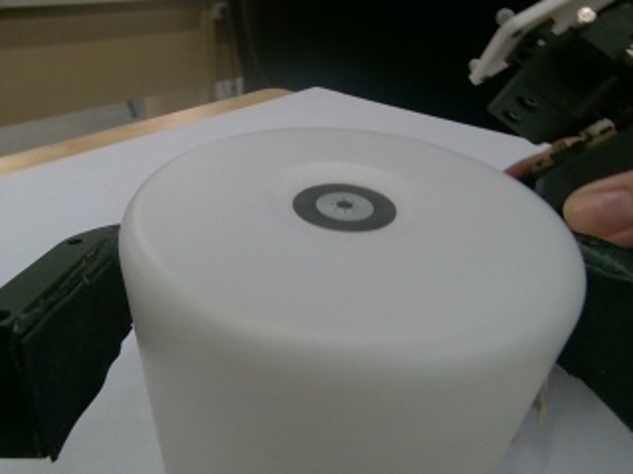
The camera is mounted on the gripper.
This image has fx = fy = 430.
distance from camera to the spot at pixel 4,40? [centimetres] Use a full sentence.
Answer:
The distance between the lens and the spot at pixel 4,40 is 124.0 cm.
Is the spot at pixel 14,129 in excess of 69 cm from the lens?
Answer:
Yes
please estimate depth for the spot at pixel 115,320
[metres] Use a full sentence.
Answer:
In this image, the depth of the spot at pixel 115,320 is roughly 0.082 m.
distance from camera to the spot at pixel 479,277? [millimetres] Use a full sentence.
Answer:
The camera sees the spot at pixel 479,277 at a depth of 70 mm.
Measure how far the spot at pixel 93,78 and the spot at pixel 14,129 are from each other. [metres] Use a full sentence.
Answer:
The spot at pixel 14,129 lies at a distance from the spot at pixel 93,78 of about 0.332 m.
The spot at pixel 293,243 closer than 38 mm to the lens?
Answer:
No
